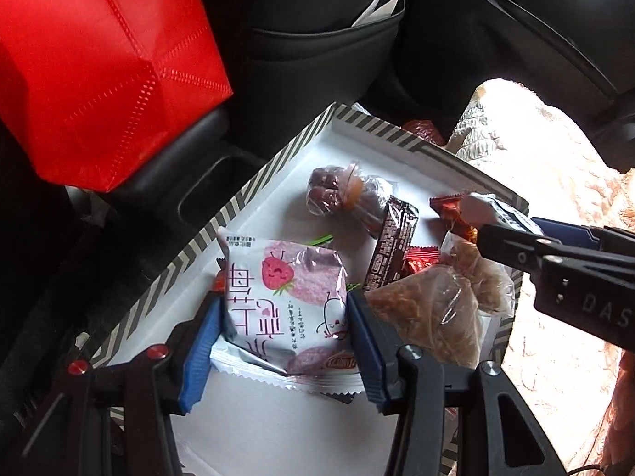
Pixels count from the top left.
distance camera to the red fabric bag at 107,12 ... 10.2 cm
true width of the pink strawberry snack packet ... 5.1 cm
